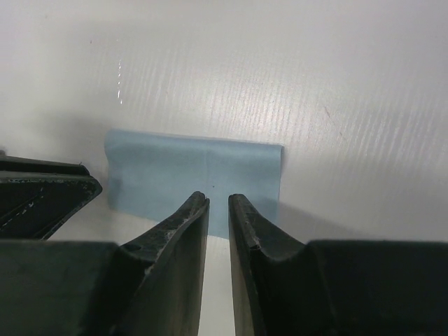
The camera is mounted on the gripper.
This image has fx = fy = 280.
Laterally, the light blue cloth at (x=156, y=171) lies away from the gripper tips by 4.8 cm to the left.
